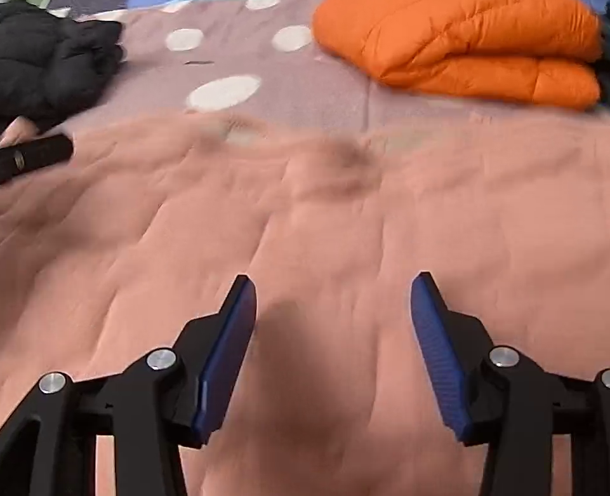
Comparing pixel <155, 324> with pixel <137, 470>, the nearer to the camera is pixel <137, 470>.
Comparing pixel <605, 472> with pixel <178, 255>, the nearer to the camera is pixel <605, 472>.
Comparing pixel <285, 357> with pixel <389, 87>, the nearer to the camera is pixel <285, 357>.
The distance of pixel <137, 470> from pixel <178, 255> is about 4.4 in.
The camera is separated from pixel <200, 148> by 7.8 in.
